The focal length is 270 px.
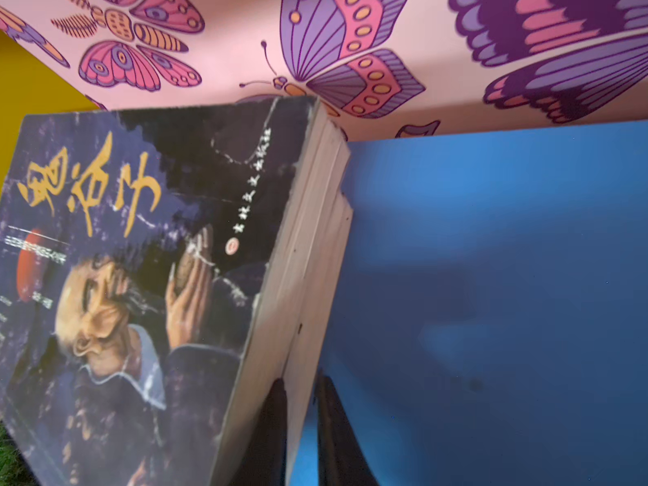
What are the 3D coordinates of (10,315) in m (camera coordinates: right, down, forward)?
(-0.169, 0.037, 0.135)

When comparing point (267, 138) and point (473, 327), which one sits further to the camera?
point (473, 327)

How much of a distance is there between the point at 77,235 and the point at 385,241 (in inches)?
5.89

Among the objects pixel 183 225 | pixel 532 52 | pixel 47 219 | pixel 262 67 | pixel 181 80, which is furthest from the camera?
pixel 181 80

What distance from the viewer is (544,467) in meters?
0.094

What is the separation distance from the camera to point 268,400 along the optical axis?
8.2cm

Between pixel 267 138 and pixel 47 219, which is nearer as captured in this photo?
pixel 267 138

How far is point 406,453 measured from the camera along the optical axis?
107 millimetres

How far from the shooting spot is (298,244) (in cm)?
8.8

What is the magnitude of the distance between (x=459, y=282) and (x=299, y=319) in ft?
0.228

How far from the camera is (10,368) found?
0.124m

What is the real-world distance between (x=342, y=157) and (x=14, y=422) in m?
0.180

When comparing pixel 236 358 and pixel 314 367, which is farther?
pixel 314 367

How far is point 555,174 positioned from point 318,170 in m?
0.101

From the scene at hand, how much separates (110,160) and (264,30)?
0.698 feet

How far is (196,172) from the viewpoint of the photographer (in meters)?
0.097

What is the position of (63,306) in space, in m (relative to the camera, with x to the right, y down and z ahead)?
(-0.118, 0.027, 0.115)

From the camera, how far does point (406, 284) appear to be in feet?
0.422

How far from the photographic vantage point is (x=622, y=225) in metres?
0.108

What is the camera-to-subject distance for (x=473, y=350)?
0.365 ft

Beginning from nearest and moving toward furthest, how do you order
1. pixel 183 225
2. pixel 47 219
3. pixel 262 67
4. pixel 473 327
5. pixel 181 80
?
pixel 183 225, pixel 473 327, pixel 47 219, pixel 262 67, pixel 181 80

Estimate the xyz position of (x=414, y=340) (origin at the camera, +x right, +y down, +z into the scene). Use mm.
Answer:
(37, 38, 120)
